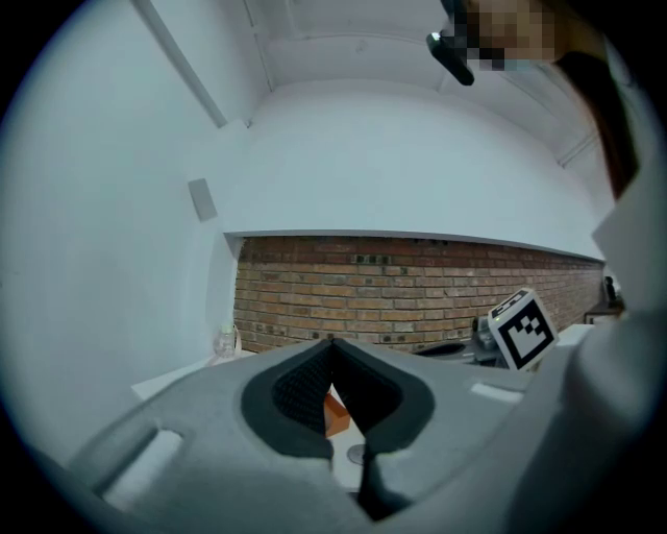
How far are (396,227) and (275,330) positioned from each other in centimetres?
81.8

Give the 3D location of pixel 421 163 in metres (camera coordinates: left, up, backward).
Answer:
(-0.510, 0.589, -0.745)

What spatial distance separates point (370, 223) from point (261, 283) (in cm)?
67.8

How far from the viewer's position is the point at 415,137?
78.5cm

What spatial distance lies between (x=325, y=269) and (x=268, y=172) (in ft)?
2.177

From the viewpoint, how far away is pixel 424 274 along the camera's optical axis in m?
0.794

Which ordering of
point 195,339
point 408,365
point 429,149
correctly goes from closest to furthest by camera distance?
point 408,365 → point 195,339 → point 429,149

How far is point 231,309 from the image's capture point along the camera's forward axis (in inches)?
32.96

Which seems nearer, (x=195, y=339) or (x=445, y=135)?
(x=195, y=339)

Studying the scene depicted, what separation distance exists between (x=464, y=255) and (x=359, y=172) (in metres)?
0.788

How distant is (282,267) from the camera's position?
0.866 meters

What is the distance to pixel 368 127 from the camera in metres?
0.820

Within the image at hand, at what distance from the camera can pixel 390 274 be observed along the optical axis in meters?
0.809

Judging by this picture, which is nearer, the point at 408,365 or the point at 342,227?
the point at 408,365

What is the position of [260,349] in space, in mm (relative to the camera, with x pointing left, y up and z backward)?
(417, -485, -787)

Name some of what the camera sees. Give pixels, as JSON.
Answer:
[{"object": "container", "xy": [337, 414]}]

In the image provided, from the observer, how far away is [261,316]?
823 mm

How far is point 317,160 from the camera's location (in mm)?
796
